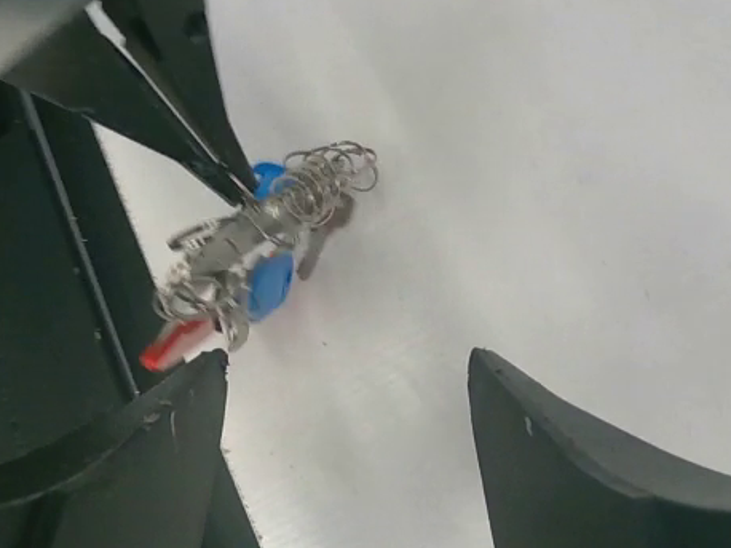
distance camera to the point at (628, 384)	29.9cm
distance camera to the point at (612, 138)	32.8cm
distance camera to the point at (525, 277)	31.6cm
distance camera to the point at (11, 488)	6.8cm
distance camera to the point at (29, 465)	7.9cm
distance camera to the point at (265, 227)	22.6cm
